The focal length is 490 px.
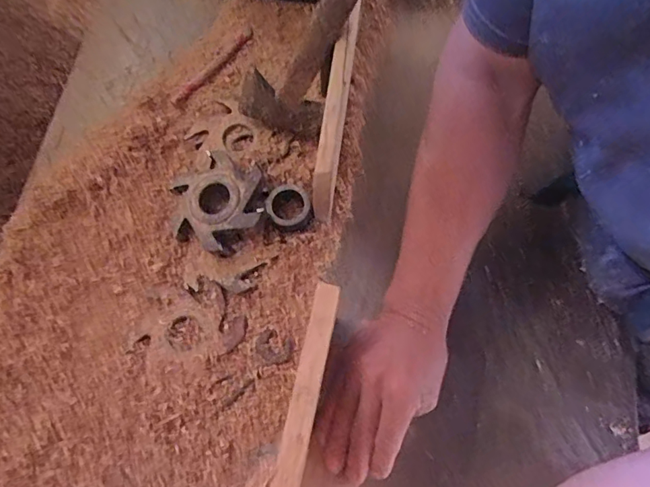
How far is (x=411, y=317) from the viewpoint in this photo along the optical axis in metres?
0.443

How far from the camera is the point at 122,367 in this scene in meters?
0.490

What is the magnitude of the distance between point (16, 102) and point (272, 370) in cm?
103.8

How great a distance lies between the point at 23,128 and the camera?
1159 mm

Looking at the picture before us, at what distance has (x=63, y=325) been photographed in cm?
50.7

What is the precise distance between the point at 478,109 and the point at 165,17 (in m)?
0.455

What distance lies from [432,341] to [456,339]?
0.082 m

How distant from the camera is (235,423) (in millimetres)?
475

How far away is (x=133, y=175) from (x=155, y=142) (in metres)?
0.047

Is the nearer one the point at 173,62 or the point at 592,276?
the point at 592,276

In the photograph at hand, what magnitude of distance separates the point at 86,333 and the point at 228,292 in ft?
0.492

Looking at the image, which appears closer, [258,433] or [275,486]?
[275,486]

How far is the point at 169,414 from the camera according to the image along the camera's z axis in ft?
1.546

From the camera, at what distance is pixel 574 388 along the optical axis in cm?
49.3

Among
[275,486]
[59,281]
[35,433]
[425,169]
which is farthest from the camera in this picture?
[59,281]

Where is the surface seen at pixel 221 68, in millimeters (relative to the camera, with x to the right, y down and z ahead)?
(-128, -216, 607)

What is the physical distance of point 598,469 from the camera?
0.948ft

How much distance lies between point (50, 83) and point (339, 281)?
3.384 ft

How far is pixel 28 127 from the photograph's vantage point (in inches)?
46.04

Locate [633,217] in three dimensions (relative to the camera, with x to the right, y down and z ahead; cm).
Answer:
(21.7, -1.8, 34.6)

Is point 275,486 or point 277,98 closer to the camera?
point 275,486

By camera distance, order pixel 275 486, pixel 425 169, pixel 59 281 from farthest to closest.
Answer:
1. pixel 59 281
2. pixel 425 169
3. pixel 275 486

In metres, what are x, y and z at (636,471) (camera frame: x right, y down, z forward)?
(0.171, 0.125, 0.270)
